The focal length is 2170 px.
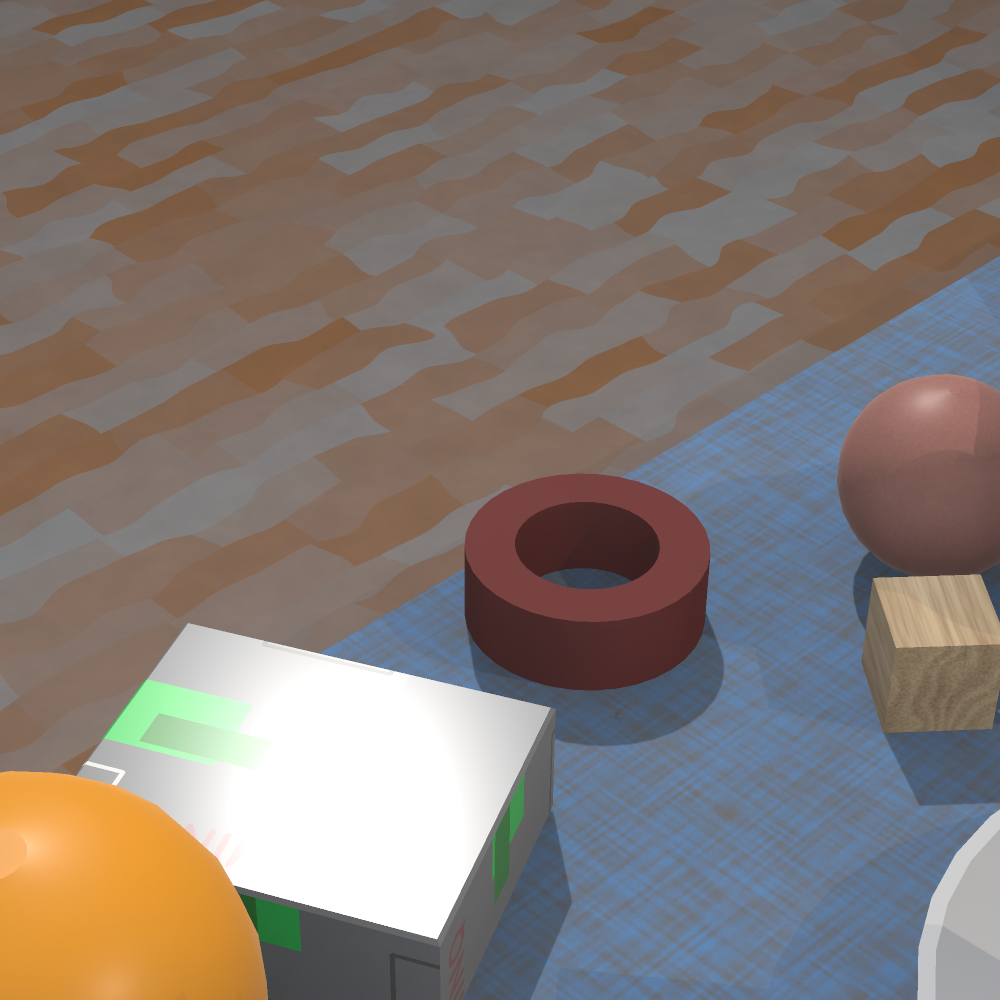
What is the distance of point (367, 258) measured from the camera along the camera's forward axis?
7.398ft

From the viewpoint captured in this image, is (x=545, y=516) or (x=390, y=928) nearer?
(x=390, y=928)

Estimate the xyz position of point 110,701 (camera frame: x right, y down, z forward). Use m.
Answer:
(-0.303, 0.157, 1.688)

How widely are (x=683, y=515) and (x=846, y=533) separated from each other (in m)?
0.049

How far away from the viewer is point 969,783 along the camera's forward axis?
1.458ft

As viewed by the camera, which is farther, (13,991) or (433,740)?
(433,740)

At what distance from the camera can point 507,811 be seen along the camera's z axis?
40.0cm

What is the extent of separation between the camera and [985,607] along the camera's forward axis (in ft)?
1.489

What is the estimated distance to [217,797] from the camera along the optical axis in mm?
400

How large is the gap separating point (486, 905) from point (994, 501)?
151mm

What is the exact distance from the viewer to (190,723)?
0.416m

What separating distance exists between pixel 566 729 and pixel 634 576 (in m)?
0.053

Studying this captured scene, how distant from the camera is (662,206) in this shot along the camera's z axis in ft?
7.719

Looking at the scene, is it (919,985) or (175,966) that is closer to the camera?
(175,966)

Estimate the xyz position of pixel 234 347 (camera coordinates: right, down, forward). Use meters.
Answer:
(-0.259, -0.149, 2.111)

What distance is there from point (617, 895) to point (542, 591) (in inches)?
2.92

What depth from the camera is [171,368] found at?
207.9 cm
